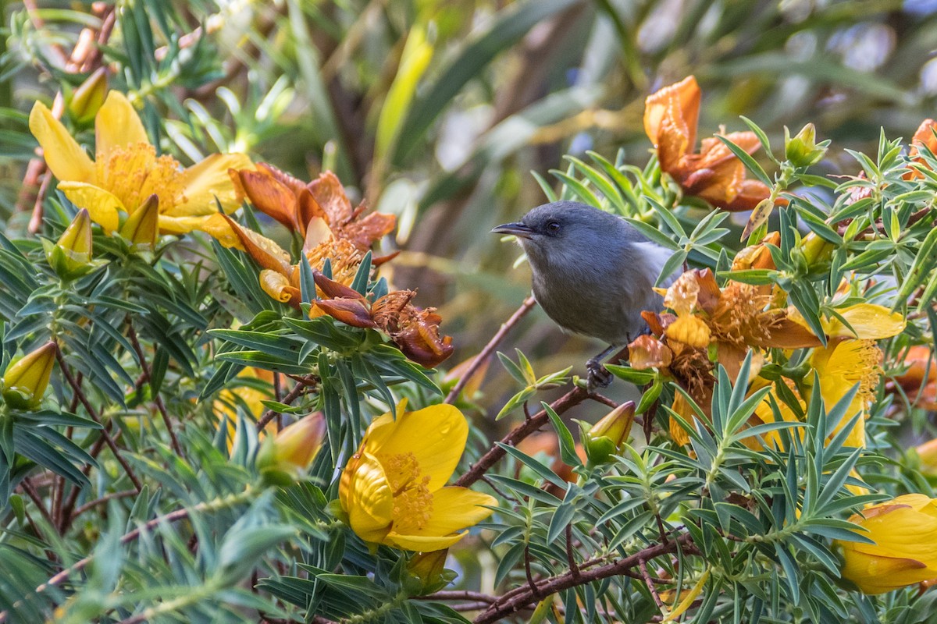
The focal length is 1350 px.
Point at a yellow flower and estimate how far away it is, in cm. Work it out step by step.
Pixel: (134, 171)
Edge pixels: (29, 128), (233, 209)
Size in the image = √((233 - 29)² + (209 - 128)²) = 219 px
Physical size ≈ 6.3 cm
Distance = focal length · physical size / size in the image = 1350 · 6.3 / 219 = 38.8 cm
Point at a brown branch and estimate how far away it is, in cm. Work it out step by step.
Pixel: (97, 418)
Edge pixels: (55, 345), (140, 489)
Size in the image = √((140 - 55)² + (489 - 345)²) = 167 px
Physical size ≈ 4.4 cm
Distance = focal length · physical size / size in the image = 1350 · 4.4 / 167 = 35.6 cm
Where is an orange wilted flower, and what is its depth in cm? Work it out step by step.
Pixel: (310, 204)
Edge pixels: (228, 172), (389, 232)
Size in the image = √((389 - 228)² + (232 - 172)²) = 172 px
Physical size ≈ 4.8 cm
Distance = focal length · physical size / size in the image = 1350 · 4.8 / 172 = 37.7 cm
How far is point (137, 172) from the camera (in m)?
0.38
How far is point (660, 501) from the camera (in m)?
0.33
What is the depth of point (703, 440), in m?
0.33
